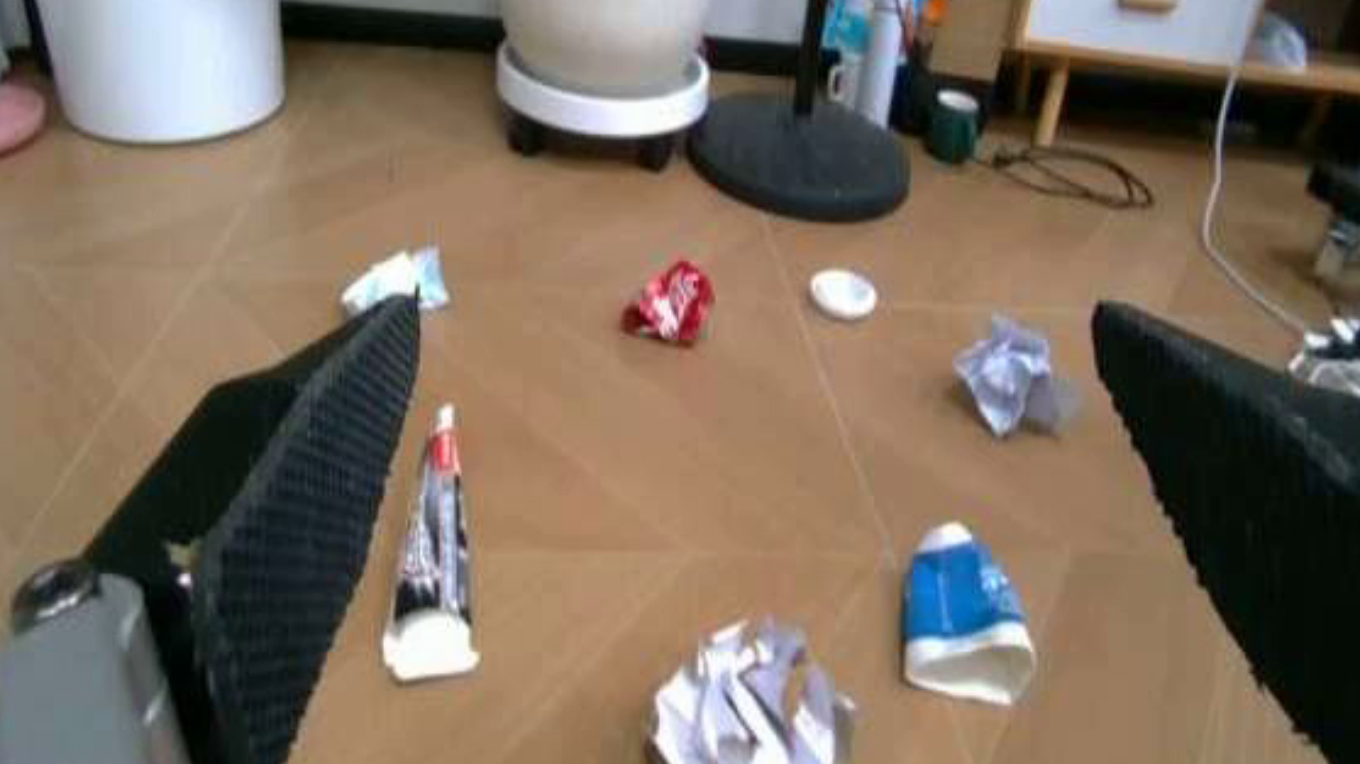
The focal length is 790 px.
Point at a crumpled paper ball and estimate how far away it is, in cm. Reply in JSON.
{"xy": [748, 721], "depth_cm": 54.6}
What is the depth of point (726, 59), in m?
1.86
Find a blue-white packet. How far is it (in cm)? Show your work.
Pixel: (963, 616)
Opposite edges: (902, 613), (1026, 613)
Apparent span = 1026 − 902 = 124 px
True span ≈ 10.4 cm
Depth = focal length × true span ÷ apparent span = 790 × 10.4 ÷ 124 = 66.3 cm
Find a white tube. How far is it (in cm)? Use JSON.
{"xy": [433, 547], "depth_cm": 68.2}
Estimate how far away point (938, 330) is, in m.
1.11
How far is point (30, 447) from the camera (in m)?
0.77
